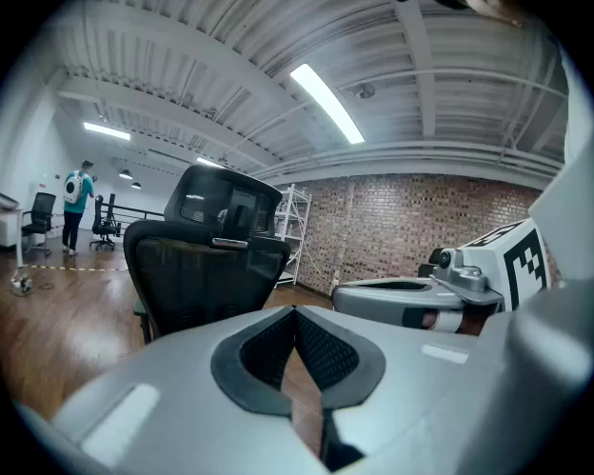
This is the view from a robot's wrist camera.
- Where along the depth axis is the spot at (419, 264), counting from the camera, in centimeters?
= 168.2
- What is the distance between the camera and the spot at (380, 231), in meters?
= 2.087
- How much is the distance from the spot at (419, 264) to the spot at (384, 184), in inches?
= 53.8
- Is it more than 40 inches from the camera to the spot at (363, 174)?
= Yes
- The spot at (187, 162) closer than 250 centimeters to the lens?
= No
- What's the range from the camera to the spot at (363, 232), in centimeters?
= 225.9
